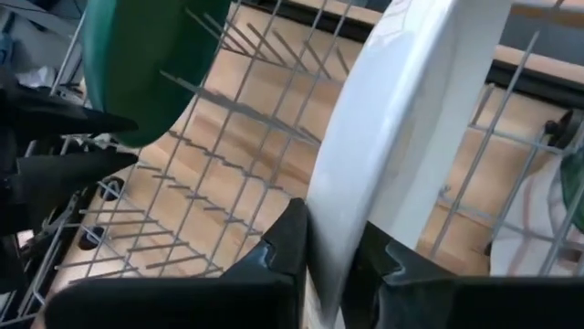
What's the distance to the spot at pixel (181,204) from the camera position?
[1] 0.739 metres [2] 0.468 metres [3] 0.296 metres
[2] 0.468 metres
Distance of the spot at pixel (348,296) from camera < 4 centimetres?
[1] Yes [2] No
[2] No
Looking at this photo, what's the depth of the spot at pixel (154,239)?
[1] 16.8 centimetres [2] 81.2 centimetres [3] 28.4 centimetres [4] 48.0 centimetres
[4] 48.0 centimetres
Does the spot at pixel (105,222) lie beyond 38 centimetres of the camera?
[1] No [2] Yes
[2] Yes
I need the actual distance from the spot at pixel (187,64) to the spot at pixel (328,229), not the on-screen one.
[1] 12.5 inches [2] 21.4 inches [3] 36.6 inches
[1] 12.5 inches
